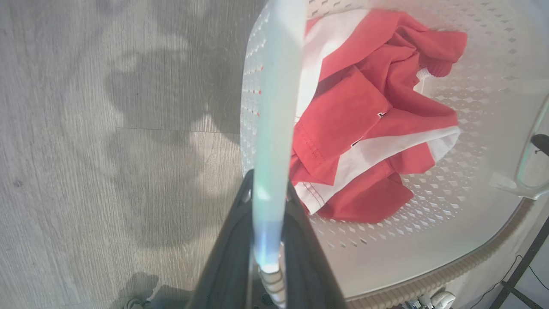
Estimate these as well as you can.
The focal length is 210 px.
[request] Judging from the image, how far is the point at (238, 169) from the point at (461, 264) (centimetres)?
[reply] 28.9
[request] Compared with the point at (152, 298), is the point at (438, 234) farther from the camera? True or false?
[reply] False.
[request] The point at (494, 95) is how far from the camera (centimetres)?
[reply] 20.8
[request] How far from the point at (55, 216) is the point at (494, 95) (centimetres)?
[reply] 56.4
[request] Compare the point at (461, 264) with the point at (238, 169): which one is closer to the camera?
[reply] point at (461, 264)
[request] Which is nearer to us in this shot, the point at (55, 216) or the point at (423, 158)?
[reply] point at (423, 158)
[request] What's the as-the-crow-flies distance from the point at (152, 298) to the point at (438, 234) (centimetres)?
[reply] 46.4
